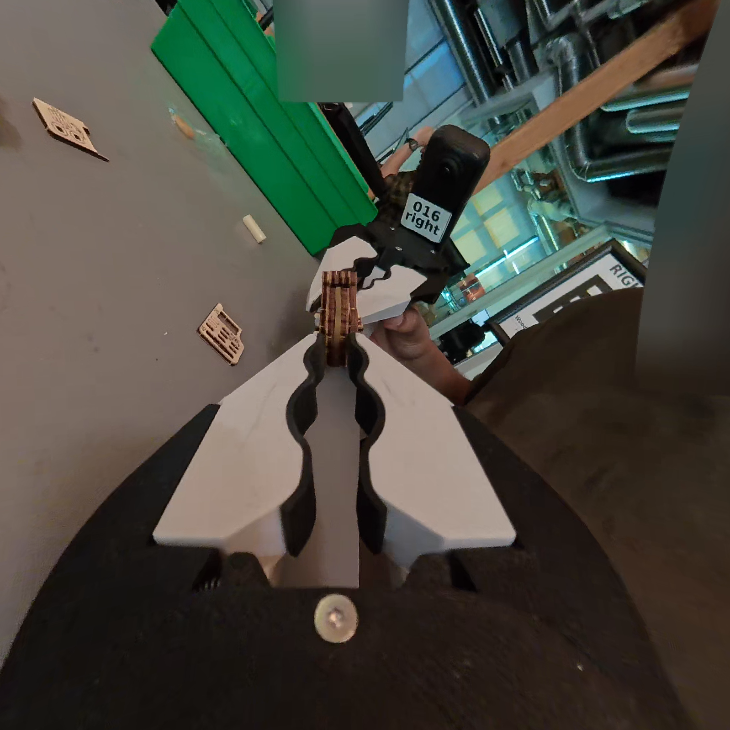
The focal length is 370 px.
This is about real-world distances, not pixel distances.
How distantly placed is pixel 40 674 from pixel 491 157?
3056 mm

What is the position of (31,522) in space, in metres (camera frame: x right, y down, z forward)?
(-0.090, 0.043, 0.093)

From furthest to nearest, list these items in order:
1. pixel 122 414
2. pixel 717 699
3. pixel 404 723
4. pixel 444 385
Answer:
pixel 444 385
pixel 717 699
pixel 122 414
pixel 404 723

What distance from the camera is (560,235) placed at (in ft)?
15.91

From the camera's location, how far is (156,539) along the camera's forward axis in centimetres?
6.1

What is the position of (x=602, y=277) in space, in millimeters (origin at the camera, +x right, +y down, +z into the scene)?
(497, -184, 816)

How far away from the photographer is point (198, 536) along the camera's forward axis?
62 mm

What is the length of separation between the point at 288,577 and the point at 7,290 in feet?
0.51

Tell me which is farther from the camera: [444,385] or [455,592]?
[444,385]

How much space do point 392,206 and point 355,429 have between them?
1830mm

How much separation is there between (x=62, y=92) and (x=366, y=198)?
0.30m

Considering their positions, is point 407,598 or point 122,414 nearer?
point 407,598

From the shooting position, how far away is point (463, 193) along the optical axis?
27.9 centimetres

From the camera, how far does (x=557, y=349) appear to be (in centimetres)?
36.6

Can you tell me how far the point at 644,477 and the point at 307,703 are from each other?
0.27 meters

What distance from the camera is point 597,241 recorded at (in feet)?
11.81

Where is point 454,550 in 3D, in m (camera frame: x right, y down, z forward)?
(0.015, 0.032, 0.064)

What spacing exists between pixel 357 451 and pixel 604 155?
14.102 feet

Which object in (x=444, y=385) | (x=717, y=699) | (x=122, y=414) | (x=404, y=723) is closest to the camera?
(x=404, y=723)

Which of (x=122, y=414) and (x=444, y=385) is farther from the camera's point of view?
(x=444, y=385)

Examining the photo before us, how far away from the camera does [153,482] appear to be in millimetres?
71

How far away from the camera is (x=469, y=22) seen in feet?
15.12

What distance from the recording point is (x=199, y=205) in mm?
280
